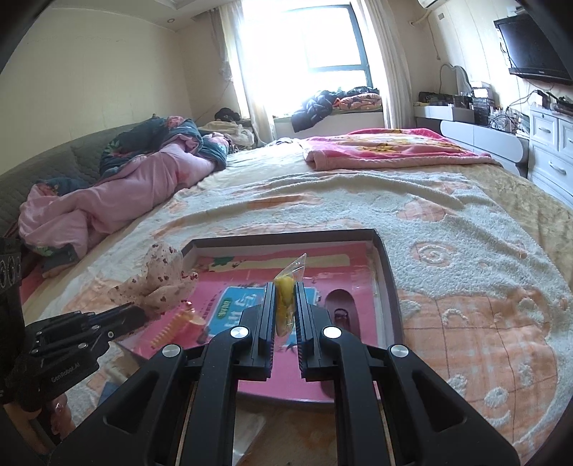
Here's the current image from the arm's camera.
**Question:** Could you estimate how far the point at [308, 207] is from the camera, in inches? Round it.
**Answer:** 19 in

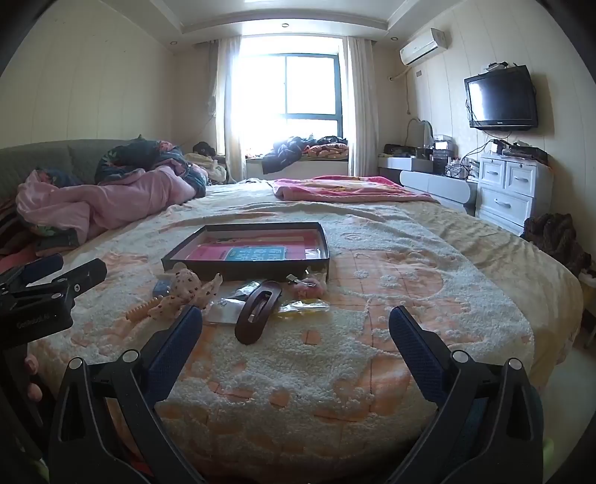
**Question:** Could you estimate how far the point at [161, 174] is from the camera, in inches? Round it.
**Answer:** 38 in

